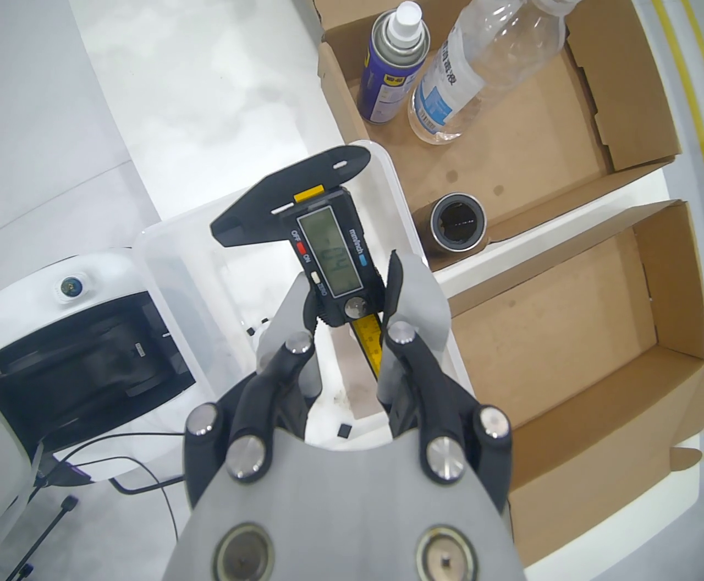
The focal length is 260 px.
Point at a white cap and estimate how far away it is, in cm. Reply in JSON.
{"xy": [406, 25], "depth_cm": 15.9}
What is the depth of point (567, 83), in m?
0.283
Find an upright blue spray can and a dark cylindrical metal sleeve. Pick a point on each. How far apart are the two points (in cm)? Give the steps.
Upright blue spray can: pixel (389, 72), depth ≈ 18.9 cm
Dark cylindrical metal sleeve: pixel (454, 226), depth ≈ 23.9 cm
Offset in the image plane ≈ 12.4 cm
Depth offset = 23.9 − 18.9 = 5.0 cm
Distance = √(offset in the image plane² + depth offset²) = √(12.4² + 5.0²) = 13.4 cm
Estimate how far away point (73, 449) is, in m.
0.631
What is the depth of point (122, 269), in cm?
64.0
